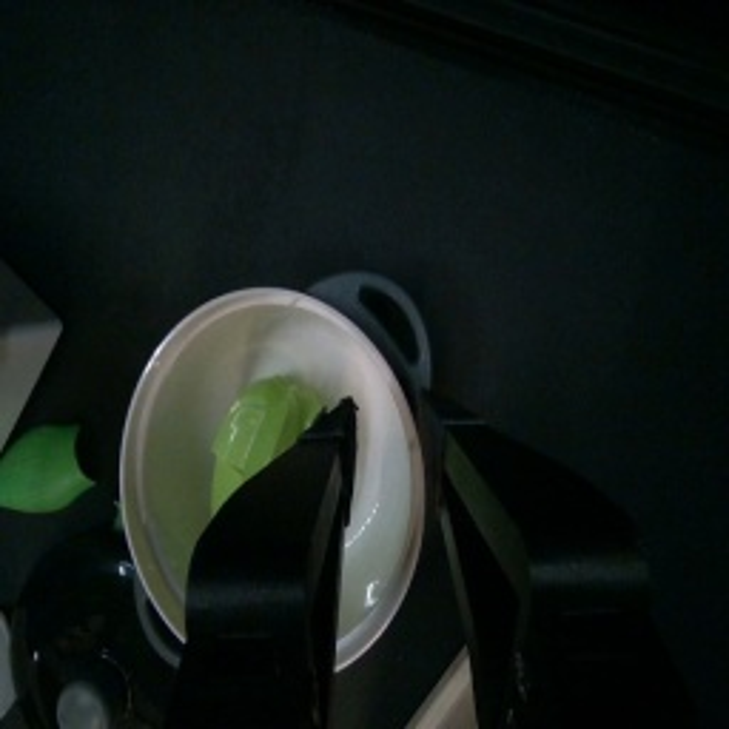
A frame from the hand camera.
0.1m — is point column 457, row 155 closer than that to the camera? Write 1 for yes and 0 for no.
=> 0
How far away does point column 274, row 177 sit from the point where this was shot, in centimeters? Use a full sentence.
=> In this image, the depth of point column 274, row 177 is roughly 19.4cm.
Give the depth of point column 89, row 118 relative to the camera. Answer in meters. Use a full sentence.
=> The distance between the lens and point column 89, row 118 is 0.199m.
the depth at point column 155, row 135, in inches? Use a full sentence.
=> From the lens, point column 155, row 135 is about 7.8in away.
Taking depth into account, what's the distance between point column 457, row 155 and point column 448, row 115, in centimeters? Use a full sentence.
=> The estimated distance from point column 448, row 115 to point column 457, row 155 is 1.3cm.
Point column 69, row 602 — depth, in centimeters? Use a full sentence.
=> The distance between the lens and point column 69, row 602 is 22.3cm.
